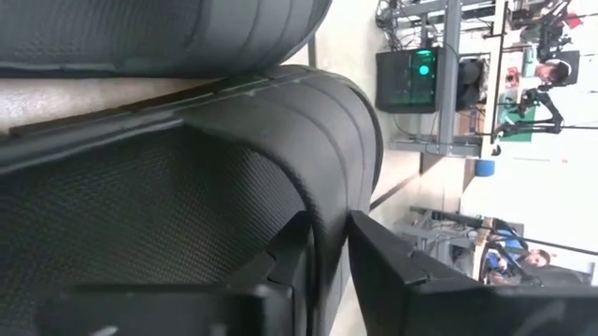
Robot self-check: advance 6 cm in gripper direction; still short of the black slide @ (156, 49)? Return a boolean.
false

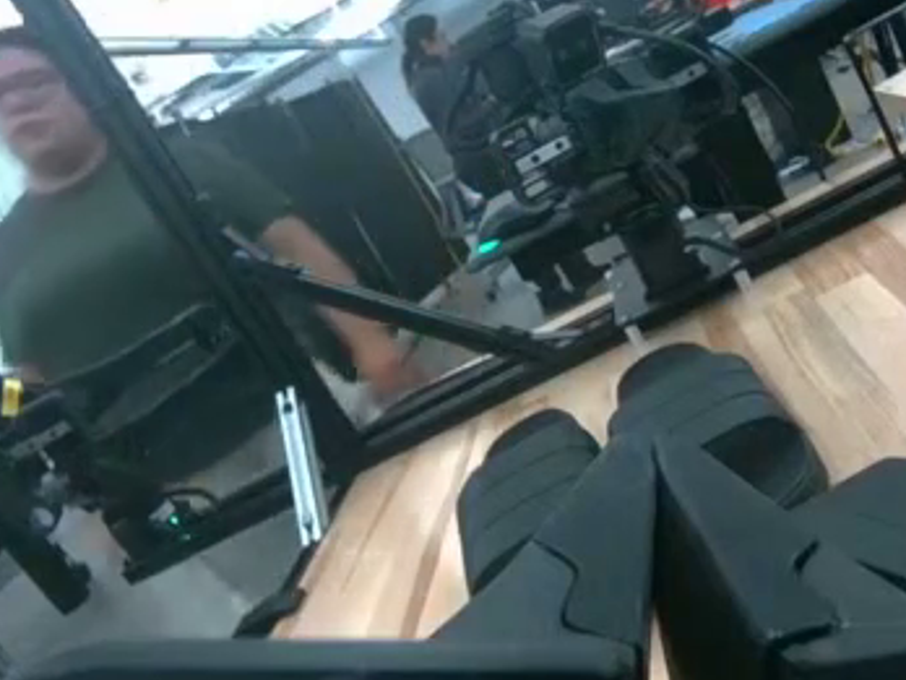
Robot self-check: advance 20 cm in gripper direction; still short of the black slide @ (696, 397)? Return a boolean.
true

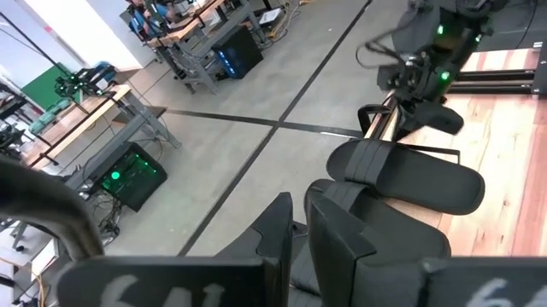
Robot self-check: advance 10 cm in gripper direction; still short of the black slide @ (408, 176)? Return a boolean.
true

